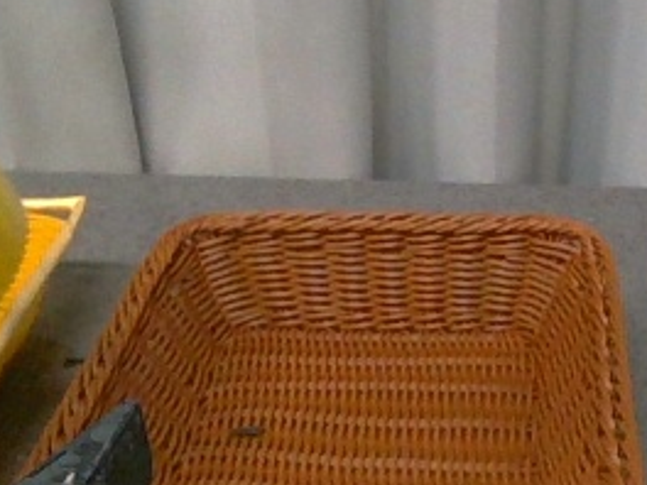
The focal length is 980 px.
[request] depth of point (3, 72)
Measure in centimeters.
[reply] 70.9 cm
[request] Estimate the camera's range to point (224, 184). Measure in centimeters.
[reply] 73.4 cm
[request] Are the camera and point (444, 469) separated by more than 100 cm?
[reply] no
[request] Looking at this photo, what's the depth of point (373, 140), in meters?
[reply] 0.732 m
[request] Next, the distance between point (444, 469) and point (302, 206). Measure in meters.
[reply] 0.287 m
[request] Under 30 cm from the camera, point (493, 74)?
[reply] no
